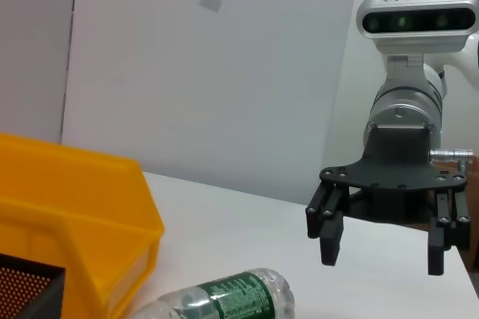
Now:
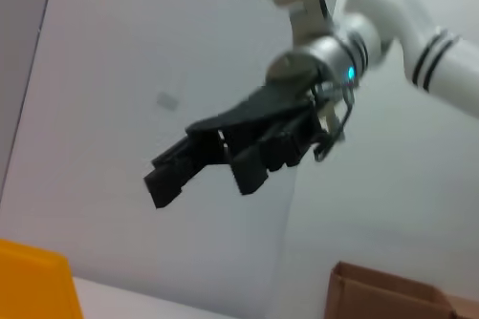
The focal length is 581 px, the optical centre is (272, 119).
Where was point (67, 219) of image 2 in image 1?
[127, 118]
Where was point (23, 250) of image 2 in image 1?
[99, 157]
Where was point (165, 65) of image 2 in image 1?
out of view
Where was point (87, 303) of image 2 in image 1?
[155, 194]
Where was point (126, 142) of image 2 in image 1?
[174, 44]
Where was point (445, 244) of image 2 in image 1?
out of view
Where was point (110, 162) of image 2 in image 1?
[161, 64]
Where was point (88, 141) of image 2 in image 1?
[138, 45]
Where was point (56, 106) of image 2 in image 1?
[105, 12]
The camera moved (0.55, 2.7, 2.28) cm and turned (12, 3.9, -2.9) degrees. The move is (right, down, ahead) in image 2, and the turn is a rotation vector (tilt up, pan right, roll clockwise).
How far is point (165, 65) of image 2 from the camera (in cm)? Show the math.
Match in image 1: out of view, so can't triangulate
Estimated depth ~ 82.5 cm
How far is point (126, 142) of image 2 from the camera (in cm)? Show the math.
Match in image 1: (174, 44)
Lens distortion: small
Without the rotation = (174, 44) rotated by (-12, -3.9, 2.9) degrees = (134, 160)
Shift in y = 160 - 142 = 18 px
Pixels from centre = 160 - 119 = 41 px
Depth = (focal length * move down - pixels from centre * move ahead) / shift = (581 * 2.7 - 41 * 2.28) / 18 = (1568.7 - 93.48) / 18 = 1475.22 / 18 = 82.0 cm
